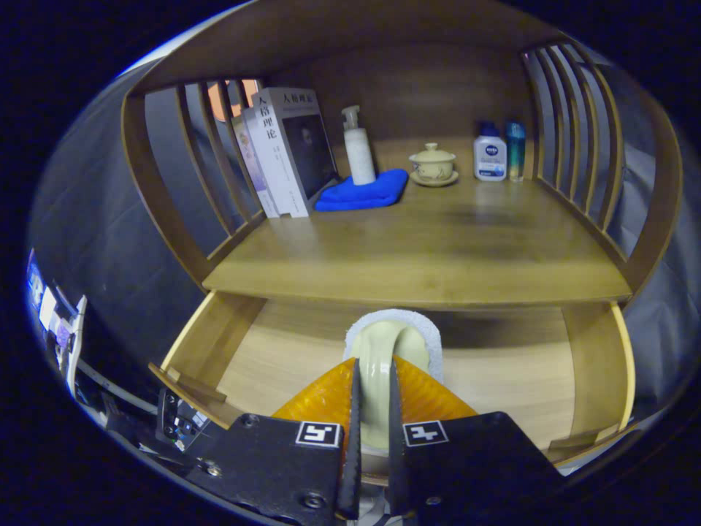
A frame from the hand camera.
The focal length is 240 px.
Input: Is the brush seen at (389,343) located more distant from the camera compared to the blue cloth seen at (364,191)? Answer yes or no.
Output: No
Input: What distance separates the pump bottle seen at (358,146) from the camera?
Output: 37.8 cm
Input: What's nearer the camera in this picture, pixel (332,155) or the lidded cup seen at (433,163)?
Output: The lidded cup seen at (433,163)
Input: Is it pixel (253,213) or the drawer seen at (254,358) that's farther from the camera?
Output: Pixel (253,213)
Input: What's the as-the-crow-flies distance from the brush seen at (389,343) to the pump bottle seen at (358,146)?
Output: 38.6 cm
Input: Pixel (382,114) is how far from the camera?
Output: 35.8 cm
